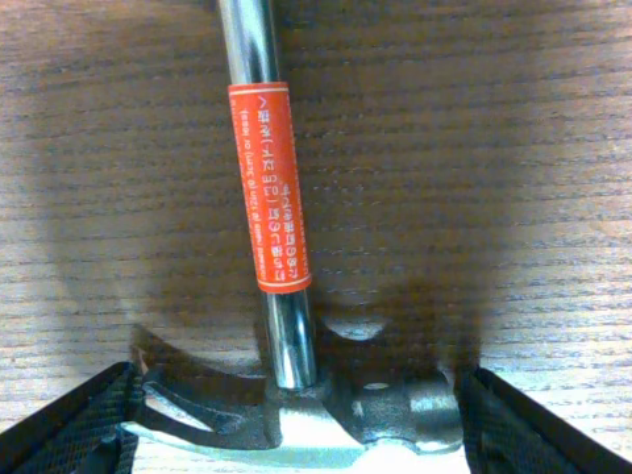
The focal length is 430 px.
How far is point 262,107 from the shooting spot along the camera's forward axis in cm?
6.9

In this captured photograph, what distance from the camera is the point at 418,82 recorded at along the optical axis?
0.267ft

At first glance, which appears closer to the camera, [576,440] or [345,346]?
[576,440]

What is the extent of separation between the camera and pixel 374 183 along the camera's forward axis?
0.285 ft

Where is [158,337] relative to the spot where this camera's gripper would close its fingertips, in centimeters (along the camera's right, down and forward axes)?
(-3.2, -1.1, 0.1)

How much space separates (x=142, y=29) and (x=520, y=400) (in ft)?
0.32

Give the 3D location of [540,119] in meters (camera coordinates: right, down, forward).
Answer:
(0.043, -0.023, 0.083)

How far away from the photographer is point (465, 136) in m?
0.08

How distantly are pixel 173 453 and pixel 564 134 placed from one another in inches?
4.45

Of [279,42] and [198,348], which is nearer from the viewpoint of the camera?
[279,42]

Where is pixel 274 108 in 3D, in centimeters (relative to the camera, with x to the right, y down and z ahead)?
(-0.7, -2.1, 7.0)

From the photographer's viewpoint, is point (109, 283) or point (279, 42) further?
point (109, 283)

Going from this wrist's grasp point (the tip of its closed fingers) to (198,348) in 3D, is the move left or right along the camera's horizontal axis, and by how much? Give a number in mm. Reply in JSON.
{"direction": "left", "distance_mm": 23}

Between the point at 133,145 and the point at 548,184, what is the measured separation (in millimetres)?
83

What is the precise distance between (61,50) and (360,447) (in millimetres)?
96

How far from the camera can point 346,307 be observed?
0.09 meters

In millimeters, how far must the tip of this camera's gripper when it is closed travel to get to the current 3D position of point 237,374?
15

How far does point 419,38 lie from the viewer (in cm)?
7.9

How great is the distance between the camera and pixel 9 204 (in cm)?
8.8

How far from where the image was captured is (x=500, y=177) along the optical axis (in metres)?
0.09

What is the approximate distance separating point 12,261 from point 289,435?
0.07 metres

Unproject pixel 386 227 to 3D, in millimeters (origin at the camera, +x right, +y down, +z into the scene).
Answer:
(15, -2, 89)

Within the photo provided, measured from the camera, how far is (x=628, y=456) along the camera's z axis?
0.343ft

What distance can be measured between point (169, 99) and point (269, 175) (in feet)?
0.09
